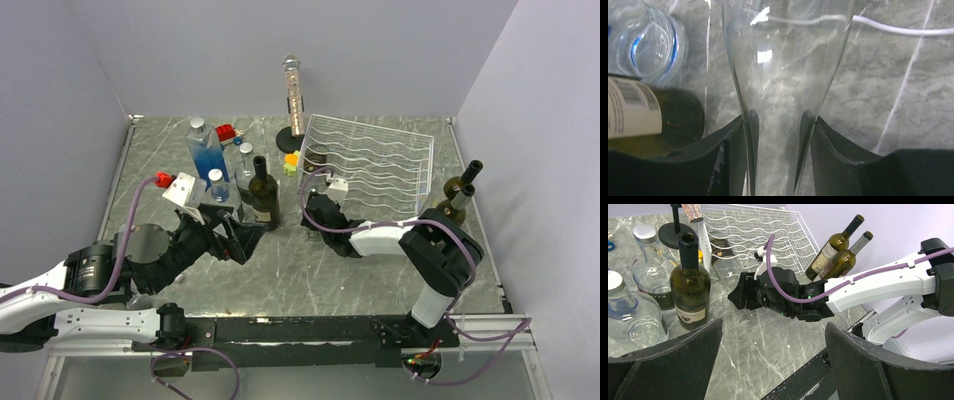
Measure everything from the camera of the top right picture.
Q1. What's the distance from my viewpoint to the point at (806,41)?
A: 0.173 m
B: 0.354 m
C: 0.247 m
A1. A

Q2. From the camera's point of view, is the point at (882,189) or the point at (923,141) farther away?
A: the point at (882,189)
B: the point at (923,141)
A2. B

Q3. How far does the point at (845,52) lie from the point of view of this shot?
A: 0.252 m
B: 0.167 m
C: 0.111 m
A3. B

